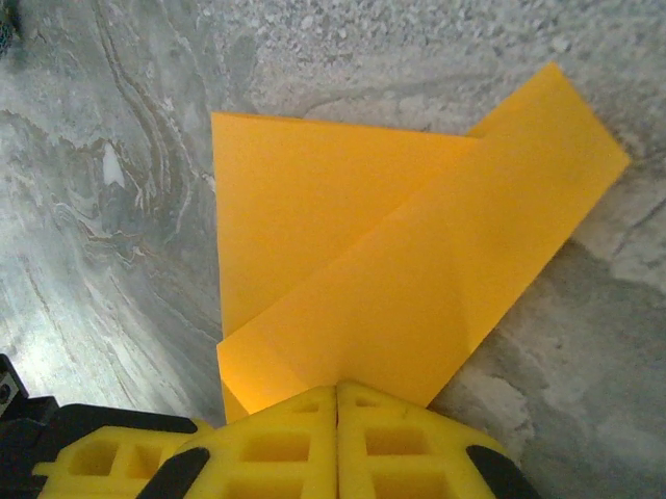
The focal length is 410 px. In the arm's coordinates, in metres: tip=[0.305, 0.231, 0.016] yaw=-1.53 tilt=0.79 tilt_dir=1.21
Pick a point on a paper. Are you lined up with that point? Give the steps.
Paper: pixel (396, 270)
Where the gripper would land if it went straight down: (346, 399)
Gap right in the image: about 0.017 m
Gap up in the image: about 0.034 m
Image right, in the arm's axes = (cos(yaw), sin(yaw)) = (cos(-1.53), sin(-1.53)) = (0.041, -0.999)
Image up, in the arm's axes = (-sin(yaw), cos(yaw)) = (0.999, 0.041)
Move = gap right * image right + gap up * image up = 0.017 * (0.041, -0.999) + 0.034 * (0.999, 0.041) = (0.035, -0.016) m
Goal = tip + move = (0.305, 0.231) + (0.035, -0.016) = (0.340, 0.215) m
Distance to move = sqrt(0.035^2 + (-0.016)^2) = 0.038 m
Lined up (within 0.02 m)? 0.038 >= 0.02, so no
